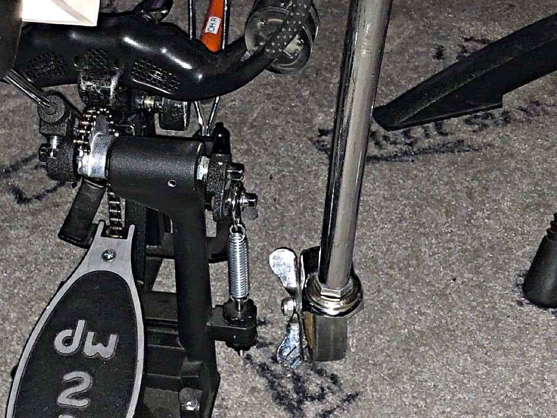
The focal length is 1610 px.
Who is nearer to the camera, the spring adjustment rod at (238, 263) or the spot at (481, 293)? The spring adjustment rod at (238, 263)
distance from camera to the spot at (491, 19)? Round it. Roughly 110cm
What's the 3D distance the spot at (83, 365) to the spring adjustment rod at (238, 263)? Round it. Roughly 10cm
The spot at (156, 44) and the spot at (83, 365): which is further from the camera? The spot at (83, 365)
